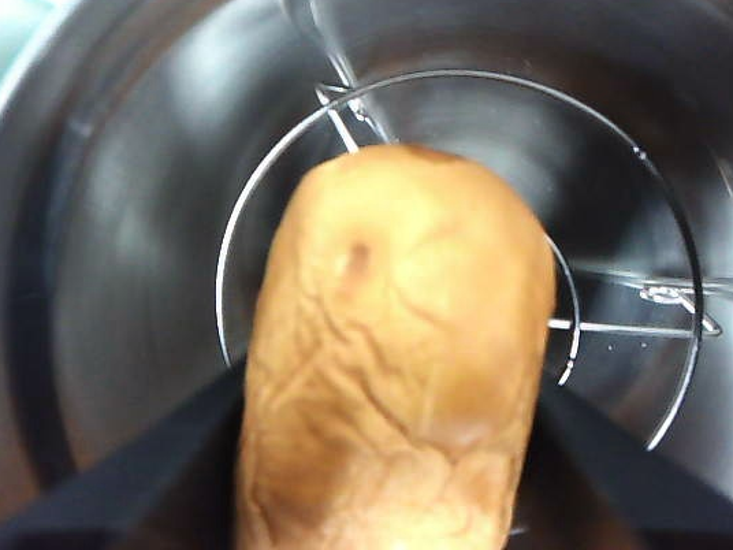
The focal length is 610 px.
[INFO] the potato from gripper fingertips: 0.045 m
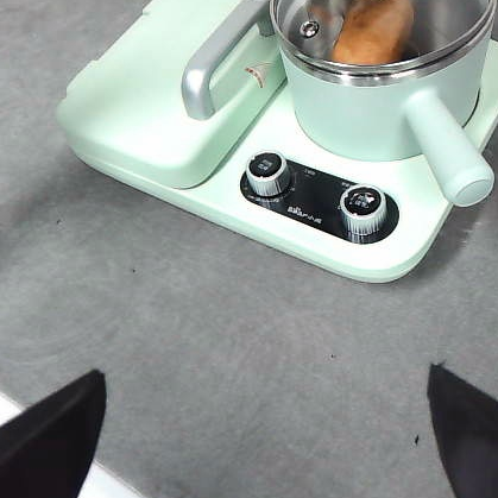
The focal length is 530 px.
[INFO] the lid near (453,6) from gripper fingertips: 0.382 m
